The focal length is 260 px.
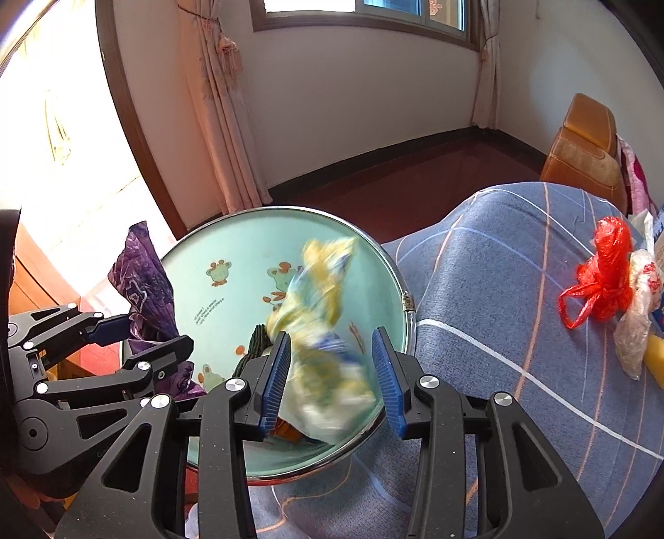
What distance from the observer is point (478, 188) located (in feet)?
4.367

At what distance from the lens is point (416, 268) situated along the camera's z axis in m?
0.200

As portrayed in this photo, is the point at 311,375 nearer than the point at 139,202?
Yes

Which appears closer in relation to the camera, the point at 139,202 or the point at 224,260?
the point at 224,260

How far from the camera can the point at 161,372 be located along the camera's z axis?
11.0 cm

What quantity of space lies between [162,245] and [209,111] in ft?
2.469

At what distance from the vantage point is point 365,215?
117.4 centimetres

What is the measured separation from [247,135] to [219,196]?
0.946 ft

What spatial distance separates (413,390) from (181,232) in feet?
3.860

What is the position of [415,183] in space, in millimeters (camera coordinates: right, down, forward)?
(502, -509, 1358)

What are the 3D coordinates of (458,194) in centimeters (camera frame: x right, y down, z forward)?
(74.3, -44.1, 128.6)

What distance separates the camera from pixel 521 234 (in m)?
0.172

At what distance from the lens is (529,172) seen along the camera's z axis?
4.946 feet

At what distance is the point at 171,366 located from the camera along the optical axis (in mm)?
119

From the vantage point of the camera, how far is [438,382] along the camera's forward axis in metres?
0.073

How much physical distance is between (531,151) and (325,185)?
2046 mm

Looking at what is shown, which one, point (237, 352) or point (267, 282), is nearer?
point (267, 282)

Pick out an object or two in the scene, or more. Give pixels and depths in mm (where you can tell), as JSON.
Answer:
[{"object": "red plastic bag", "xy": [602, 278]}, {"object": "blue checked cloth", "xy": [519, 332], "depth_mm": 122}, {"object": "clear bag", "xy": [637, 319]}, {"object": "orange armchair", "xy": [589, 149]}, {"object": "yellow plastic bag", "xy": [322, 332]}]
